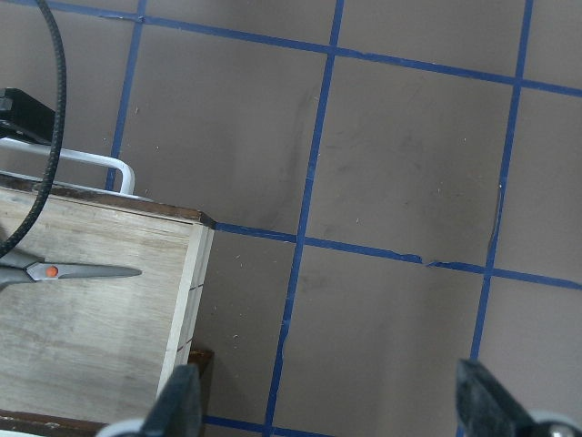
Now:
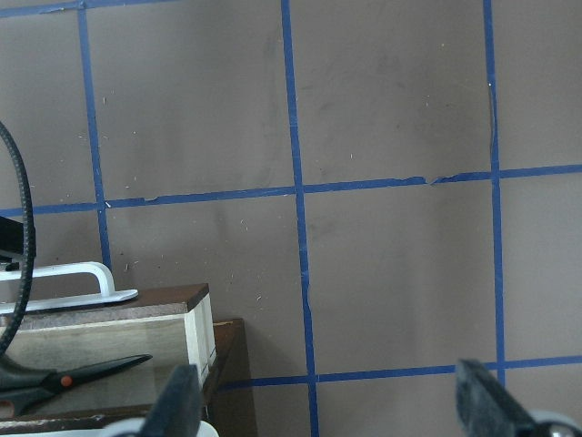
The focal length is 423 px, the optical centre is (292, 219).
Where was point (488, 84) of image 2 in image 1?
[499, 185]
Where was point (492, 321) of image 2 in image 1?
[456, 413]
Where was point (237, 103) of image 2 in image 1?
[262, 144]
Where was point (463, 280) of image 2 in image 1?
[436, 366]
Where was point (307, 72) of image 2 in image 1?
[335, 133]
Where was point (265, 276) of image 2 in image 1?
[246, 315]
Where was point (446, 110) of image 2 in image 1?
[455, 199]
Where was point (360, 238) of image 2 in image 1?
[347, 300]
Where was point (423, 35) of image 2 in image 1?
[449, 126]
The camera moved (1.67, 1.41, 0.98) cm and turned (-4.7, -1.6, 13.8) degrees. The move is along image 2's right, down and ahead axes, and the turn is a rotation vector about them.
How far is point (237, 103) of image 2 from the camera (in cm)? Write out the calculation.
Same point in image 1: (262, 144)
Lens distortion: small
With the camera's turn undone = (262, 144) rotated by (4.7, 1.6, -13.8) degrees = (252, 116)
Disparity in x = 252 − 237 = 15 px
Pixels from centre = 252 − 292 = -40 px
Depth = (focal length × move right − pixels from centre × move ahead) / disparity = (423 × 1.67 − (-40) × 0.98) / 15 = (706.41 − (-39.2)) / 15 = 745.61 / 15 = 49.7 cm
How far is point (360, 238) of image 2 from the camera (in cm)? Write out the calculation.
Same point in image 1: (347, 300)
Lens distortion: small
With the camera's turn undone = (347, 300) rotated by (4.7, 1.6, -13.8) degrees = (372, 248)
Disparity in x = 372 − 360 = 12 px
Pixels from centre = 372 − 292 = 80 px
Depth = (focal length × move right − pixels from centre × move ahead) / disparity = (423 × 1.67 − 80 × 0.98) / 12 = (706.41 − 78.4) / 12 = 628.01 / 12 = 52.3 cm
